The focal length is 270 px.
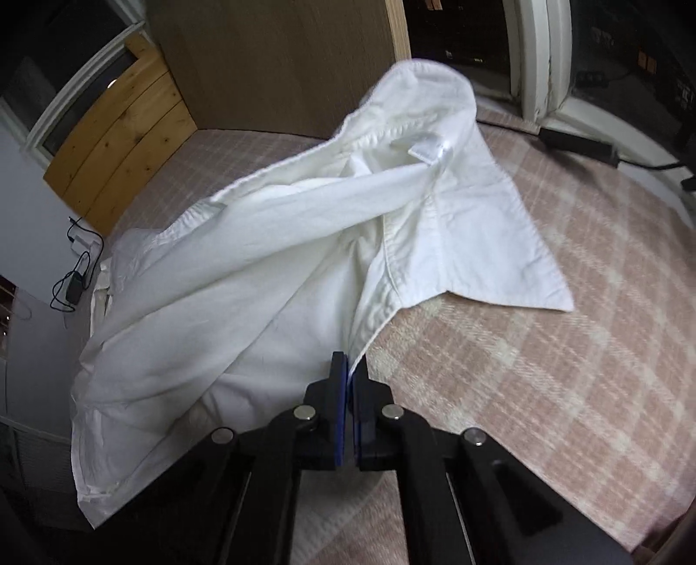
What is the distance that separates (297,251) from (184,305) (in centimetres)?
7.7

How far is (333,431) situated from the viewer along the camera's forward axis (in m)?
0.074

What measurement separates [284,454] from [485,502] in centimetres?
5.3

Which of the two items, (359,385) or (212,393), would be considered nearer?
(359,385)

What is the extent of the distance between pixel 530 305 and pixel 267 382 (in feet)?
0.465

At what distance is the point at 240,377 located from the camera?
0.136 m

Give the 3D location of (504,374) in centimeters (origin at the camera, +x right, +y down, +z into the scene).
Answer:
(7.3, 3.8, 10.5)

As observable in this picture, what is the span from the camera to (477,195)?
144 mm

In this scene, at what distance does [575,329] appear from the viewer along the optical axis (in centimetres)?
9.9

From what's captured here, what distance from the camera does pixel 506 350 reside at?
0.359 feet

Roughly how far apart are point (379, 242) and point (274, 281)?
2.42 inches

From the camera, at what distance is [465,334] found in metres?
0.119

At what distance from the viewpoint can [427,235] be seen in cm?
13.5

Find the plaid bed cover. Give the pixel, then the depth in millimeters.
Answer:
[544,370], 98 millimeters

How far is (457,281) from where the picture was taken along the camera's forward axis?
0.128m

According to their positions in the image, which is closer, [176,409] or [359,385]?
[359,385]

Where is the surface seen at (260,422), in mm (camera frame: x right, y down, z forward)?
(-45, 67, 121)
